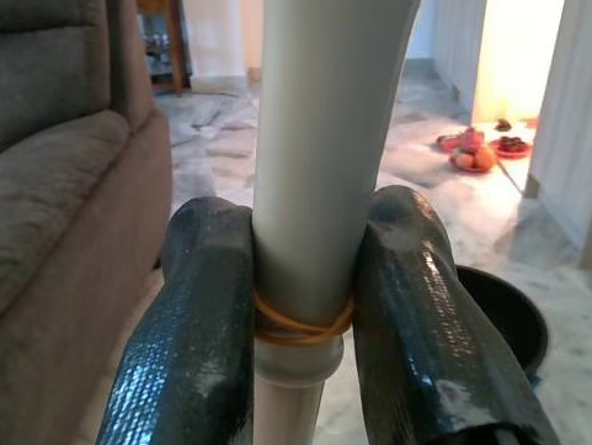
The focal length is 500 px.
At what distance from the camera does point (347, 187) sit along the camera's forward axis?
0.254 feet

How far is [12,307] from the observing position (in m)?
0.647

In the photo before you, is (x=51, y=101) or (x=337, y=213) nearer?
(x=337, y=213)

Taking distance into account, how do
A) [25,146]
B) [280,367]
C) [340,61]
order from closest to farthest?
1. [340,61]
2. [280,367]
3. [25,146]

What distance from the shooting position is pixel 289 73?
6.8 cm

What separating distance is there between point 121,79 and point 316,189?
109.2 centimetres

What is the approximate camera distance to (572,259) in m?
1.394

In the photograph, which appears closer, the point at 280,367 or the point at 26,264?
the point at 280,367

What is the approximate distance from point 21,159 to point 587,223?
1311 mm

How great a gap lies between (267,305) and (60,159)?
0.861m

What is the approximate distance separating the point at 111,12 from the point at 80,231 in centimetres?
49.9

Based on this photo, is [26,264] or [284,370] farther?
[26,264]

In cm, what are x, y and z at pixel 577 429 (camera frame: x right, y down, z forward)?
(51.6, 37.9, 97.5)

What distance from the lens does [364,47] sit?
65 mm

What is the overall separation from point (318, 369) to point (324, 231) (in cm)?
3.7

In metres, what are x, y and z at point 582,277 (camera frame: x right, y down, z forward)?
(0.728, 0.139, 1.330)

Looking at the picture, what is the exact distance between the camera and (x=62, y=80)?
92.2 cm

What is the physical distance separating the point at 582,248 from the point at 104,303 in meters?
1.168

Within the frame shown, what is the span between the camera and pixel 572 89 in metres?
1.381

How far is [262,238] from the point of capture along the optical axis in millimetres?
85

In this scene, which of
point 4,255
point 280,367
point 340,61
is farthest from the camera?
point 4,255

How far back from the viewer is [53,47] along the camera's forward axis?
0.909m

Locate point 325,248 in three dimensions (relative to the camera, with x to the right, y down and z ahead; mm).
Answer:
(5, 4, 82)
